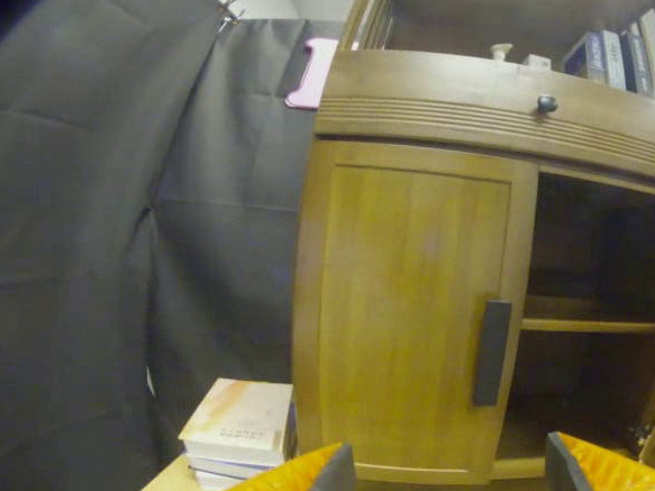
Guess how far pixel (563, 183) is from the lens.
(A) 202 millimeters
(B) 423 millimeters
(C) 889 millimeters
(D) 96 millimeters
(B)
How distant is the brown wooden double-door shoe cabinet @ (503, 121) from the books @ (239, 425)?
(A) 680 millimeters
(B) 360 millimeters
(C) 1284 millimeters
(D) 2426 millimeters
(A)
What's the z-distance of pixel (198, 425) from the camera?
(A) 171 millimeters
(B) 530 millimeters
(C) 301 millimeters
(B)
